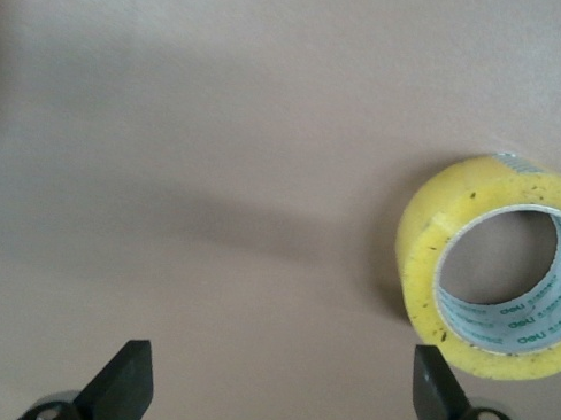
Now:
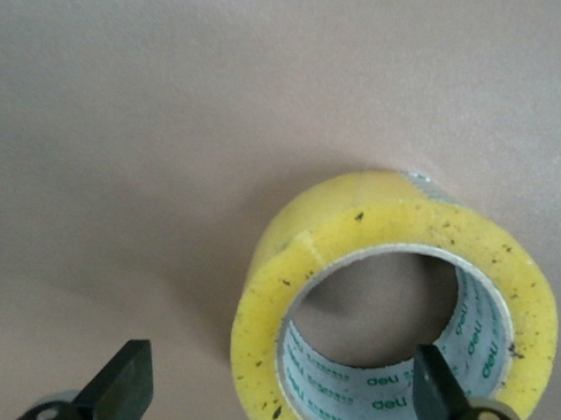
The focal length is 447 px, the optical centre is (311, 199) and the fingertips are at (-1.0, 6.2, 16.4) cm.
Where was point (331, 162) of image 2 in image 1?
[439, 159]
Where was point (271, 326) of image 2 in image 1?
[428, 279]
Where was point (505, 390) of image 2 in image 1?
out of view
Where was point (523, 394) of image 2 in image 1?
out of view
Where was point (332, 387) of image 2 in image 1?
[476, 318]
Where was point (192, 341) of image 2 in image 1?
[365, 302]
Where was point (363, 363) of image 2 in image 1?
[494, 299]
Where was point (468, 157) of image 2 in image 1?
[541, 132]
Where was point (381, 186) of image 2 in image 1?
[480, 170]
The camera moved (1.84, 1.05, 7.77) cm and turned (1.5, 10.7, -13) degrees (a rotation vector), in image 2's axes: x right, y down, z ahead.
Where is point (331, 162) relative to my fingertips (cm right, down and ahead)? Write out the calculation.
Match in image 1: (439, 159)
Lens distortion: small
With the camera's turn undone = (439, 159) rotated by (-1.5, -10.7, 13) degrees = (357, 191)
Parallax in y = 191 − 162 = 29 px
Pixels from centre = 191 − 199 = -8 px
Depth = (focal length × move down − pixels from centre × move ahead) ÷ parallax = (447 × 1.05 − (-8) × 7.77) ÷ 29 = (469.35 − (-62.16)) ÷ 29 = 531.51 ÷ 29 = 18.3 cm
Right of the camera = (x − centre x) × depth ÷ focal length = (331 − 311) × 18.3 ÷ 447 = 0.8 cm
Down from the camera = (y − centre y) × depth ÷ focal length = (162 − 199) × 18.3 ÷ 447 = -1.5 cm
From the fingertips = (right, down, depth) − fingertips = (0.8, -1.5, 18.3) − (-1.0, 6.2, 16.4) = (1.8, -7.7, 1.9) cm
Would closing now pinch that exact spot? no
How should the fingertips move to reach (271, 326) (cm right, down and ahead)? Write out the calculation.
Match in image 1: (428, 279)
Lens distortion: small
With the camera's turn undone = (428, 279) rotated by (-1.5, -10.7, 13) degrees = (321, 303)
Parallax in x = 321 − 271 = 50 px
Pixels from centre = 321 − 311 = 10 px
Depth = (focal length × move right − pixels from centre × move ahead) ÷ parallax = (447 × 1.84 − 10 × 7.77) ÷ 50 = (822.48 − 77.7) ÷ 50 = 744.78 ÷ 50 = 14.9 cm
Right of the camera = (x − centre x) × depth ÷ focal length = (271 − 311) × 14.9 ÷ 447 = -1.3 cm
Down from the camera = (y − centre y) × depth ÷ focal length = (326 − 199) × 14.9 ÷ 447 = 4.2 cm
From the fingertips = (right, down, depth) − fingertips = (-1.3, 4.2, 14.9) − (-1.0, 6.2, 16.4) = (-0.3, -2.0, -1.5) cm
Would closing now pinch that exact spot? no
